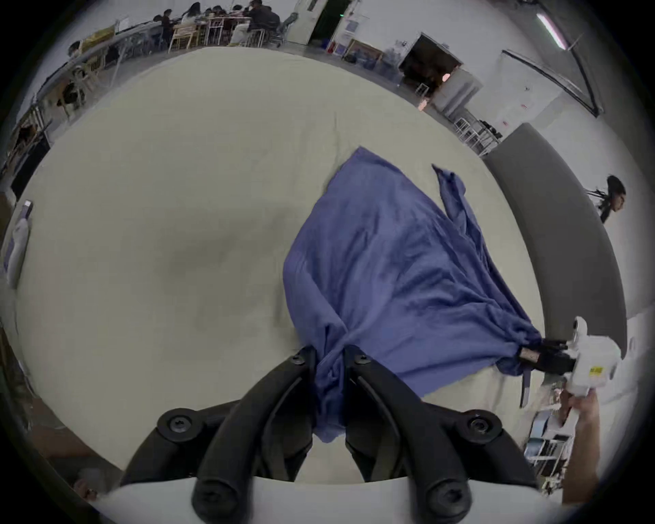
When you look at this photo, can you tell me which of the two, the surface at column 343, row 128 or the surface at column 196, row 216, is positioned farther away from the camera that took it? the surface at column 343, row 128
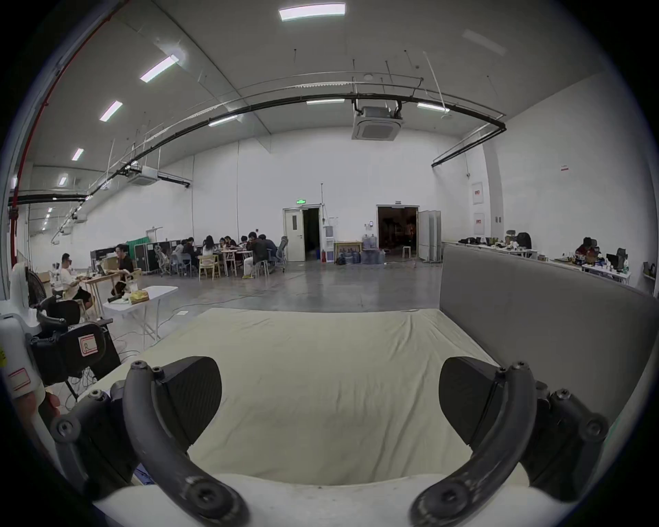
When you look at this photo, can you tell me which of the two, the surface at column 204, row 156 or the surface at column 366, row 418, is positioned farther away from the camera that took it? the surface at column 204, row 156
